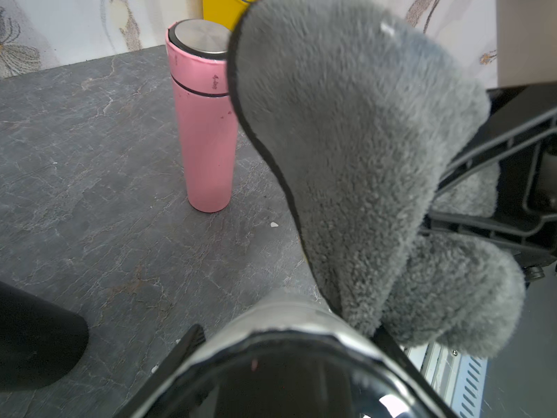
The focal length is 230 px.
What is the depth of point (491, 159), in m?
0.084
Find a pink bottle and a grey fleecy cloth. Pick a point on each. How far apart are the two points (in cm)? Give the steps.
Pink bottle: at (197, 39), depth ≈ 19.0 cm
Grey fleecy cloth: at (359, 108), depth ≈ 6.9 cm
Difference across the image ≈ 13.8 cm
Depth difference = 19.0 − 6.9 = 12.1 cm
Straight-line distance = √(difference across the image² + depth difference²) = √(13.8² + 12.1²) = 18.4 cm
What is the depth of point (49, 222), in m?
0.287
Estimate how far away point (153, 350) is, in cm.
25.2
